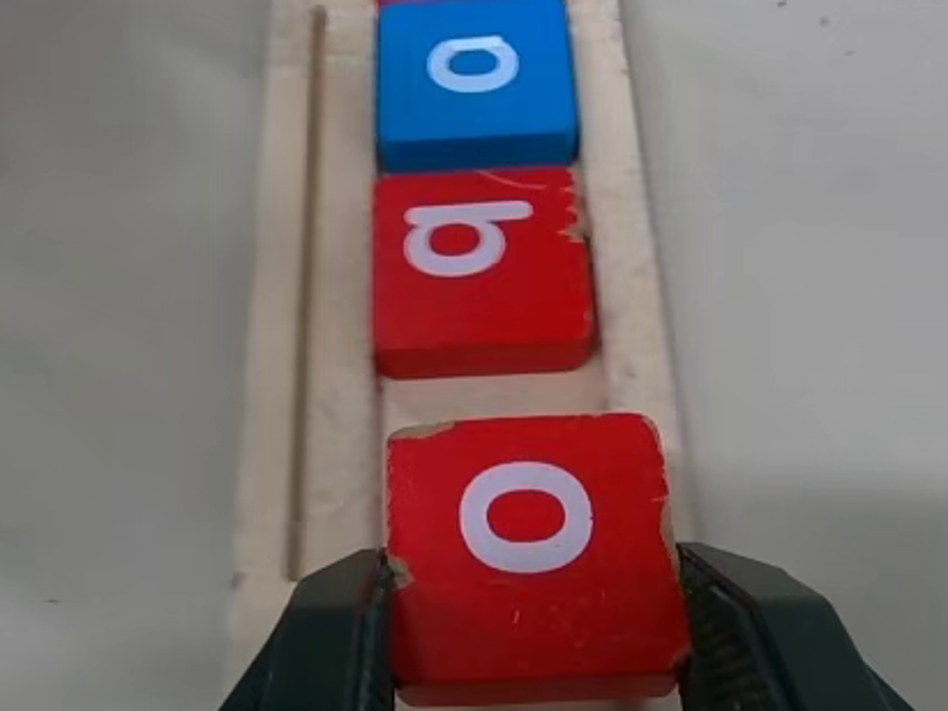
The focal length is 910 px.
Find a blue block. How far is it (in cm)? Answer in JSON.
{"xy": [478, 91], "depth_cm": 14.1}
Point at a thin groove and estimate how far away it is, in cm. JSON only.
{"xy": [319, 12], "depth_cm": 16.5}
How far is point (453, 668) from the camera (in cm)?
8.8
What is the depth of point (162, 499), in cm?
12.9
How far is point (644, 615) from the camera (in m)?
0.089
